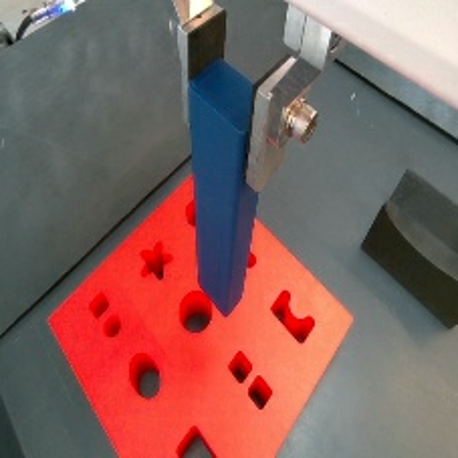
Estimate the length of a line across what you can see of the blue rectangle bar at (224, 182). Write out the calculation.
True size ≈ 14.7 cm
Endpoints: (220, 61), (229, 311)
Size in pixels = √((229 − 220)² + (311 − 61)²) = 250 px
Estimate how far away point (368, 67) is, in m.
0.574
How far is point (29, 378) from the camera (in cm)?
35.3
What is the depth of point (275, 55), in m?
0.557
